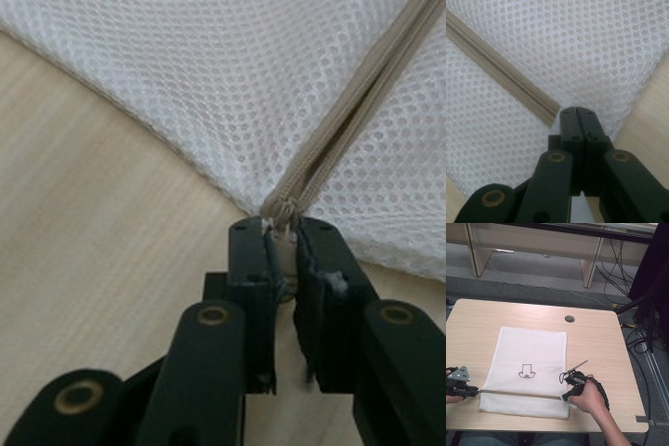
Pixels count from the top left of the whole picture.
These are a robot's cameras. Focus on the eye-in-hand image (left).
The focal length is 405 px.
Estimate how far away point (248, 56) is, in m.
0.157
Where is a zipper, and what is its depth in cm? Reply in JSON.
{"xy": [356, 121], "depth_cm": 13.3}
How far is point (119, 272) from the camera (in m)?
0.135
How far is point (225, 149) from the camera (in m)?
0.142
